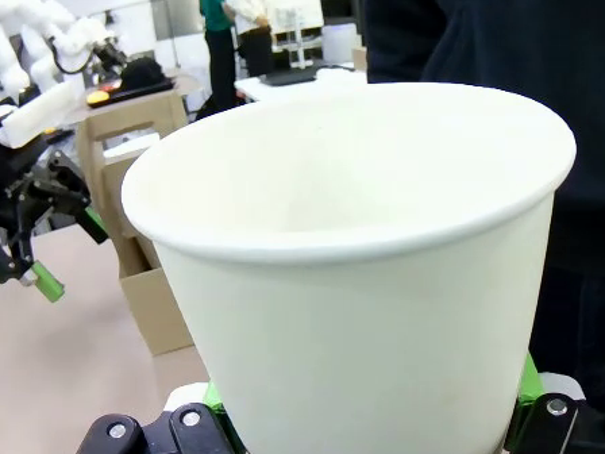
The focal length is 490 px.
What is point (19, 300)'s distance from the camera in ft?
1.966

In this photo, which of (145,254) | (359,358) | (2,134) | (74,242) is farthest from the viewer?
(74,242)

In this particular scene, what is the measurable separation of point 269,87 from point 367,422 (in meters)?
1.710

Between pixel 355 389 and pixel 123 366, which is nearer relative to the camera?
pixel 355 389

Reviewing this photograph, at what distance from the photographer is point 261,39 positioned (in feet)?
12.971

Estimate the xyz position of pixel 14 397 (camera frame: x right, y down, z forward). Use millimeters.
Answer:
(-297, 173, 421)

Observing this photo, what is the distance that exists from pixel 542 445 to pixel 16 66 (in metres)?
2.220

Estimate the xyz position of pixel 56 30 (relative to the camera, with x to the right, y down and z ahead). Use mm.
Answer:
(-1095, -835, 1844)

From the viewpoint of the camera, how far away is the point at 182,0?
5474 millimetres

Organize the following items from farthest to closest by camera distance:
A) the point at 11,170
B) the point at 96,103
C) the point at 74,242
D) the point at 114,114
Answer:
the point at 96,103 > the point at 74,242 > the point at 114,114 > the point at 11,170

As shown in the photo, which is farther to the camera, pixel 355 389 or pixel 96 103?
pixel 96 103

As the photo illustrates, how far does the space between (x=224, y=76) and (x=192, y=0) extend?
1906mm

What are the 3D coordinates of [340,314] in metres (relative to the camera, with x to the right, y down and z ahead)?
(0.005, 0.011, 0.064)

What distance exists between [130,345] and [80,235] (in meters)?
0.352

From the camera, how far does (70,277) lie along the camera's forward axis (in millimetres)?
635

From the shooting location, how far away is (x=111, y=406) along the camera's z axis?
0.403 meters

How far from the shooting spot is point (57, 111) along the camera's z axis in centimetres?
37.0

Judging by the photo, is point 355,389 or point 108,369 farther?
point 108,369

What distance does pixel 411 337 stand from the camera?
0.218 ft

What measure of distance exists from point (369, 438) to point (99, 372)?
1.446 ft

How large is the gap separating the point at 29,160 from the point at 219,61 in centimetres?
422.7

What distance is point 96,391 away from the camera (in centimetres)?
42.4

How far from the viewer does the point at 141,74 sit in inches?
77.59
